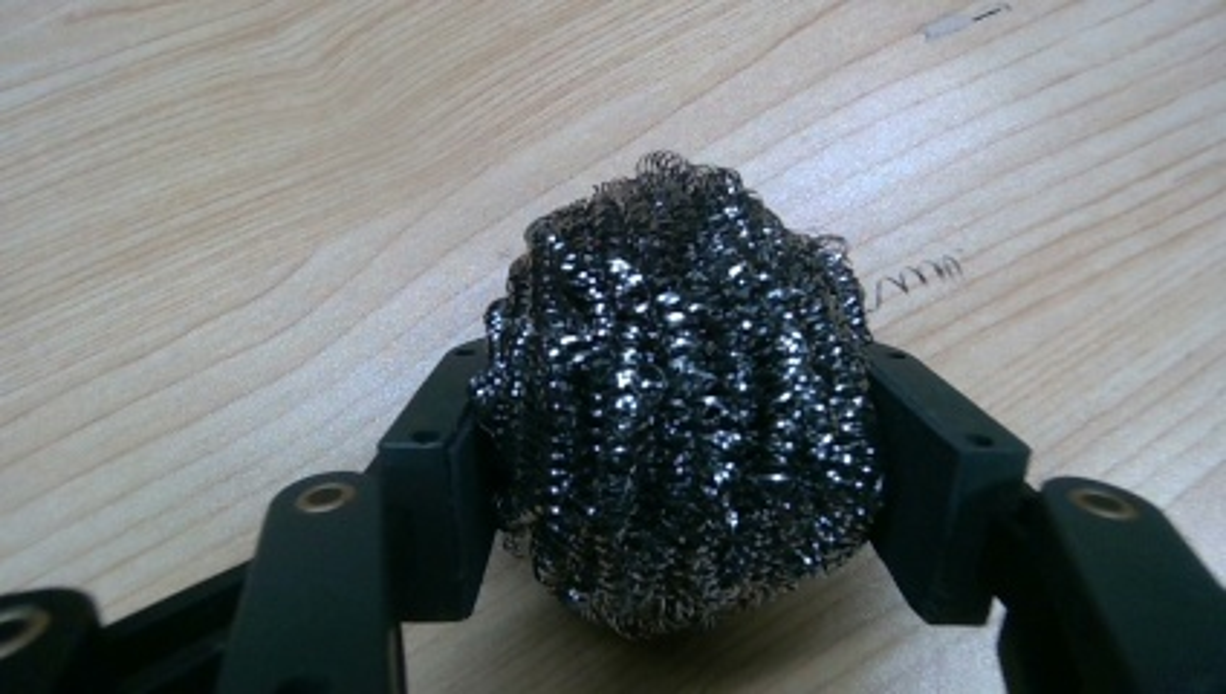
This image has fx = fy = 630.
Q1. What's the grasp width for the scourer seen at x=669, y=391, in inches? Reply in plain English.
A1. A gripper closing on the scourer seen at x=669, y=391 needs an opening of about 1.9 in.

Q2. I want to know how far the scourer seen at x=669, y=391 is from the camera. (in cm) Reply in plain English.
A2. The depth of the scourer seen at x=669, y=391 is 6.9 cm.

